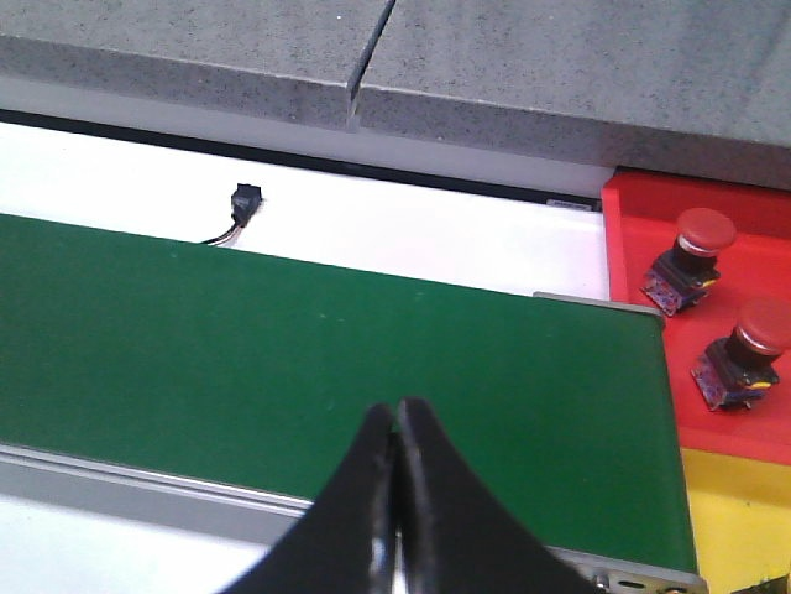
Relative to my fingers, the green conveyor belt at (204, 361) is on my left.
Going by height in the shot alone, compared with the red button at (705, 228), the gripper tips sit lower.
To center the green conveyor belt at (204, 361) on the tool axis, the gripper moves 106 mm to the left and 85 mm down.
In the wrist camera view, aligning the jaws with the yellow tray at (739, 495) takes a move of 198 mm to the right and 170 mm down.
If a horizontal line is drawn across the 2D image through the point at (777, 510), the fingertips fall above it.
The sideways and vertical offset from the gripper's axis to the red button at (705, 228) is 202 mm to the right and 38 mm down.
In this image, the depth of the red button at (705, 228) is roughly 406 mm.
